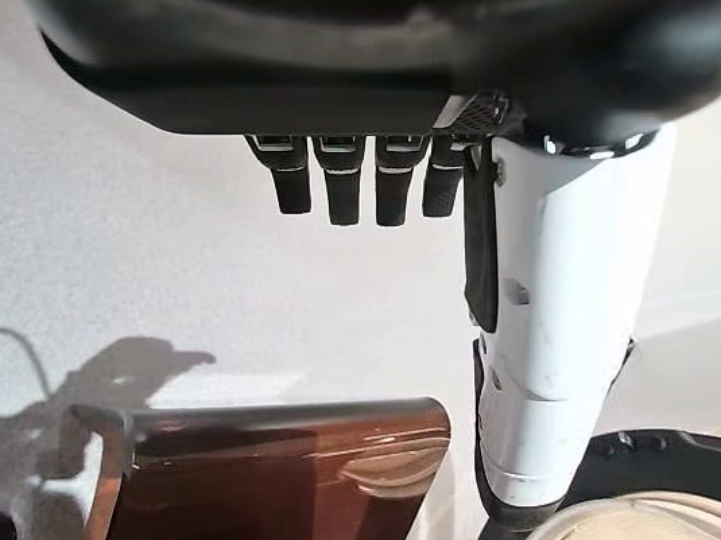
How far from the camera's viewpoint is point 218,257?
69.1cm

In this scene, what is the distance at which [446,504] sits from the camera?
2.623 feet

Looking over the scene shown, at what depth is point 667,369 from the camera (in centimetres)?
125.9

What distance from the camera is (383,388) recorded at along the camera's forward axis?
797 mm

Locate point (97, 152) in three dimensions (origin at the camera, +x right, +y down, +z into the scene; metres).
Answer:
(-0.378, -0.169, 0.634)

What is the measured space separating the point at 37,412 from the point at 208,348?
7.90 inches

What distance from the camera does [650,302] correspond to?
4.563 feet

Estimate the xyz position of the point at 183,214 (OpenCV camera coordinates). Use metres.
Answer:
(-0.273, -0.086, 0.682)

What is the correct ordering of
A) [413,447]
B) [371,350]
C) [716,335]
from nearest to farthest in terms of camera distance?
[413,447] → [371,350] → [716,335]

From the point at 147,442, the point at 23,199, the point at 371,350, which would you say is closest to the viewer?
the point at 147,442

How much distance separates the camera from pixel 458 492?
2.696 feet

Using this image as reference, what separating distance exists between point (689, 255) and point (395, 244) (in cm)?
96.4

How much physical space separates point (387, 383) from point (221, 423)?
546mm

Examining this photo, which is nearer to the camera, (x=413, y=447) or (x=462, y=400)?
(x=413, y=447)

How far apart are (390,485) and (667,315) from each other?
1.411 metres

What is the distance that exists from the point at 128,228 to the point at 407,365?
0.533 m

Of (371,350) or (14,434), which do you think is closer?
(14,434)

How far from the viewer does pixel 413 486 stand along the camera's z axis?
39.4cm

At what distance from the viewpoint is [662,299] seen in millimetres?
1375

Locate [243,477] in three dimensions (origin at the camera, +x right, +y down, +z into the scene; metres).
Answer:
(-0.077, 0.137, 0.298)

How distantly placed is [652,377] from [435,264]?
78.7 cm

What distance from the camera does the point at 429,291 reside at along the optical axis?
0.958m
